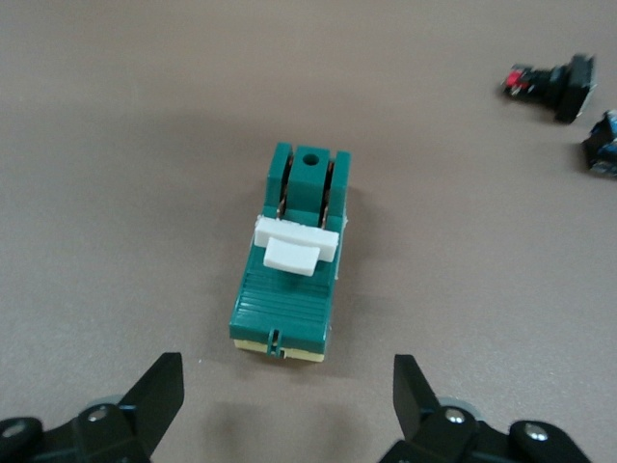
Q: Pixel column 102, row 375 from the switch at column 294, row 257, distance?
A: approximately 107mm
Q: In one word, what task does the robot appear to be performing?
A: Grasping
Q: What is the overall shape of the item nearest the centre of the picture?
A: Roughly rectangular and elongated
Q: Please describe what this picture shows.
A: A green and white electrical-looking component lies on a plain greyish-beige surface between two black gripper fingers, with two small dark components partly grouped at the upper right.
